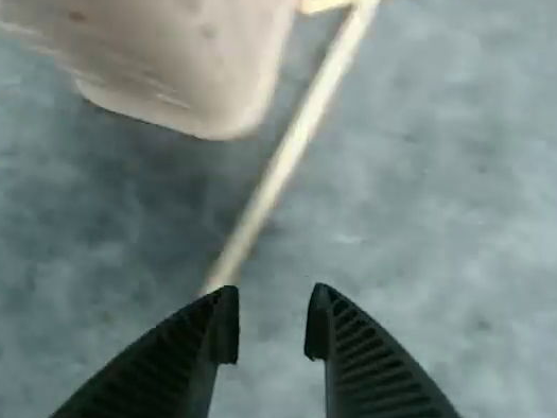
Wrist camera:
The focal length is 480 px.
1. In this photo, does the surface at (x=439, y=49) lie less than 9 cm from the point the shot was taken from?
no
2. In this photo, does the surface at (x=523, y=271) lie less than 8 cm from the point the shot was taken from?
no
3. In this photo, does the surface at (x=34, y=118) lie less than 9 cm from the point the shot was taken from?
no
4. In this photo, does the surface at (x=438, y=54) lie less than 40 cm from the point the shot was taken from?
yes
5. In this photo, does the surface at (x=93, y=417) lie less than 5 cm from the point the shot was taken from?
no
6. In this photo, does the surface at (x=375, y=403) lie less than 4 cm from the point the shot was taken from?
no
